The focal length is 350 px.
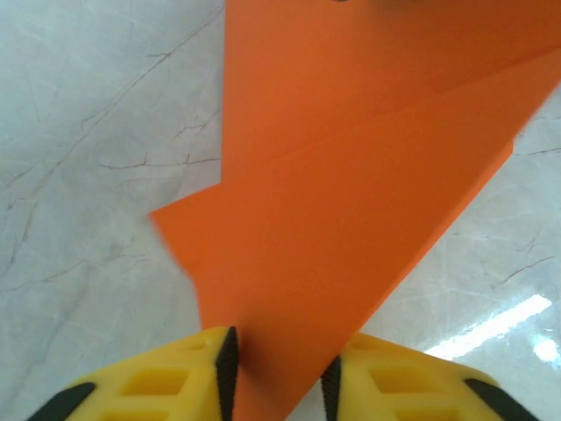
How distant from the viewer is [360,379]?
0.063m

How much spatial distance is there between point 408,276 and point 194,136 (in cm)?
8.5

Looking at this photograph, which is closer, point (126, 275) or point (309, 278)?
point (309, 278)

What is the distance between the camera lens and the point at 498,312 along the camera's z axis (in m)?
0.112

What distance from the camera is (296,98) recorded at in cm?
11.1

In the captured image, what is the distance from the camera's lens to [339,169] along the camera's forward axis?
0.093 meters

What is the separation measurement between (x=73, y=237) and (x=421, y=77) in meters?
0.123

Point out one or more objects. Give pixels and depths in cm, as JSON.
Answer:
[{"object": "sheet", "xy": [351, 221], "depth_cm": 8.7}]

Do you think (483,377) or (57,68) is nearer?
(483,377)

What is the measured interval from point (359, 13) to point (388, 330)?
0.332 feet

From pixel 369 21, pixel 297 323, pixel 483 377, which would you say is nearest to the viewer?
pixel 483 377

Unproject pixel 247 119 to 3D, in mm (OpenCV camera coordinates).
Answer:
(-11, -30, 116)

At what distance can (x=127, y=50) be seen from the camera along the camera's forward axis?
12.3cm

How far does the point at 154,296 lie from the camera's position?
0.115 metres

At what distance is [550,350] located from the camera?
0.110m

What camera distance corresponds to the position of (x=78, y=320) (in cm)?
11.5

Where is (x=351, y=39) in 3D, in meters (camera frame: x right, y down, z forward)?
(0.022, -0.054, 0.110)

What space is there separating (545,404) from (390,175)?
0.301ft
